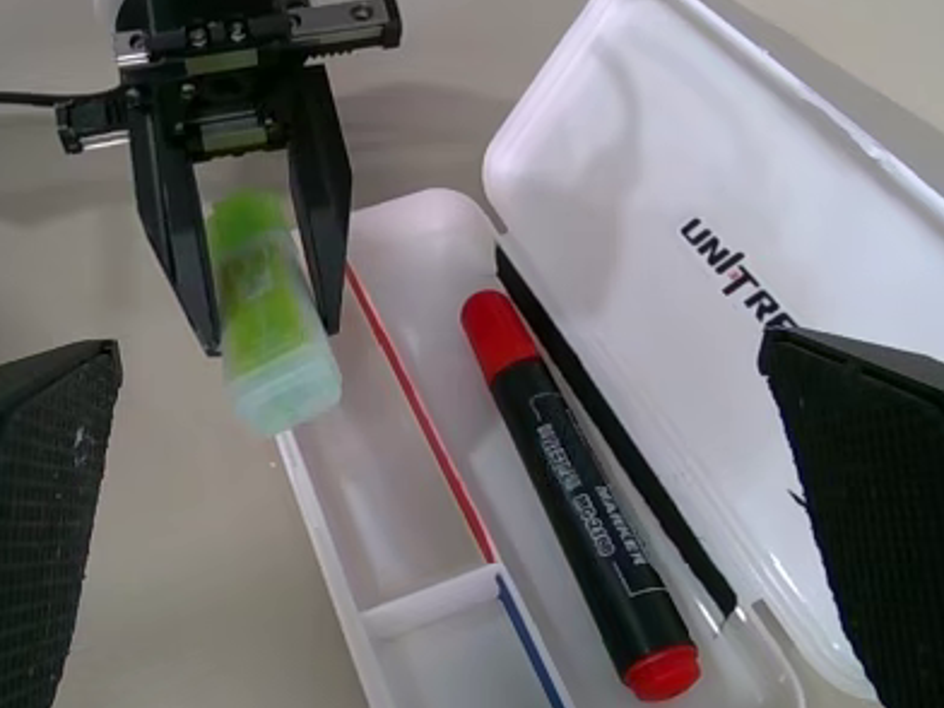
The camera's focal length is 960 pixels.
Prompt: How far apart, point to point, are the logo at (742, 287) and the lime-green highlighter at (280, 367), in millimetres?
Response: 120

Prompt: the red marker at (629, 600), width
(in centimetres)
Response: 1.8

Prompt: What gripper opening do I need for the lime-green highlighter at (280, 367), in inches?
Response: 0.9

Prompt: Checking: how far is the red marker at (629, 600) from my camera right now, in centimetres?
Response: 22.2

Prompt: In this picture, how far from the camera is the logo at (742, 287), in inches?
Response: 9.6

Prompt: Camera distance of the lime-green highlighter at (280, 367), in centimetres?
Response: 22.2

